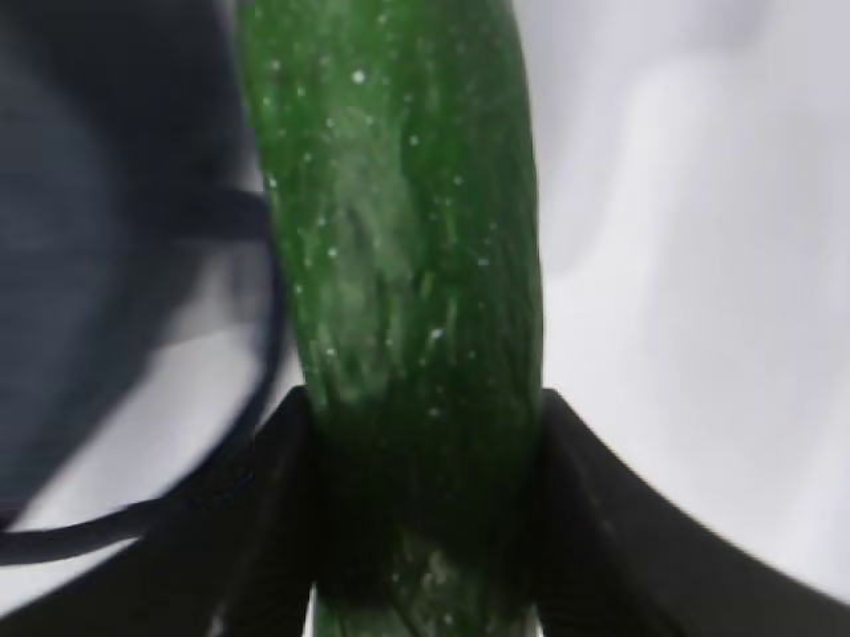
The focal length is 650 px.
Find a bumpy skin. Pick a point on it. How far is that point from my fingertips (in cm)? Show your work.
Where the fingertips would meet: at (421, 431), depth ~ 12.1 cm
Bumpy skin: at (388, 105), depth ~ 8.4 cm
Ahead = object depth - fingertip depth = 8.4 - 12.1 = -3.7 cm
Right of the fingertips ~ -0.4 cm
Down from the fingertips ~ -5.0 cm
Total distance = sqrt(ahead**2 + right**2 + down**2) = sqrt((-3.7)**2 + (-0.4)**2 + (-5.0)**2) = 6.2 cm
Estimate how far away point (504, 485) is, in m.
0.095
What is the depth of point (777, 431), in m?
0.213
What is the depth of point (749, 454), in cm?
21.7
